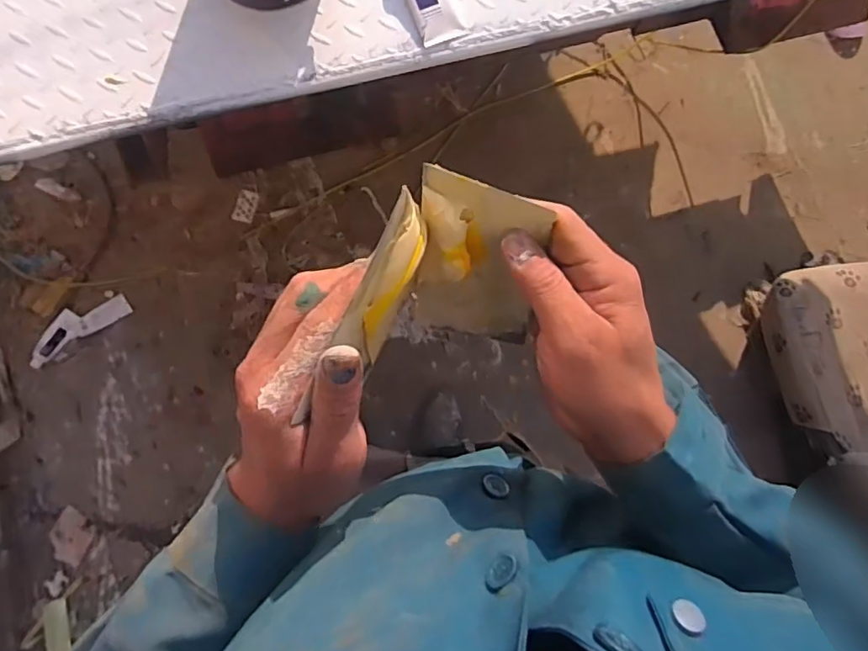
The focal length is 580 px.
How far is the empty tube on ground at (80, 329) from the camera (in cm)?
148.2
